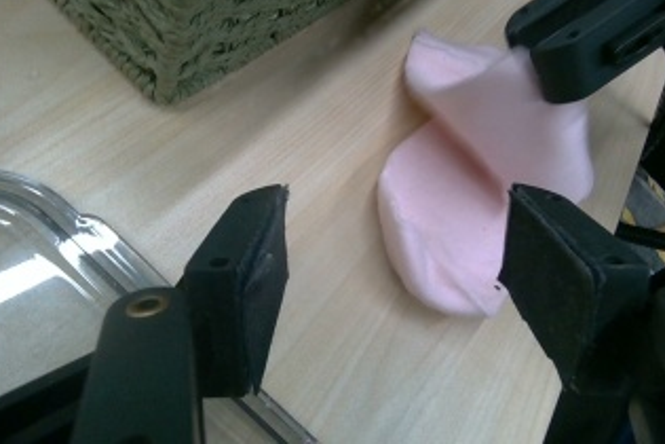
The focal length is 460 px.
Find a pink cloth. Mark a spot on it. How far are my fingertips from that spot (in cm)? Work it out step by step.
Where the fingertips would meet: at (392, 220), depth ~ 11.4 cm
Pink cloth: at (488, 94), depth ~ 18.1 cm
Forward = object depth - fingertip depth = 18.1 - 11.4 = 6.7 cm
Right of the fingertips ~ 4.4 cm
Down from the fingertips ~ -4.5 cm
Distance = sqrt(forward**2 + right**2 + down**2) = sqrt(6.7**2 + 4.4**2 + (-4.5)**2) = 9.2 cm
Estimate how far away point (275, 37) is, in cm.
19.3
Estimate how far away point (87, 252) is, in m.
0.137
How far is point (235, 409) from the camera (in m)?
0.140
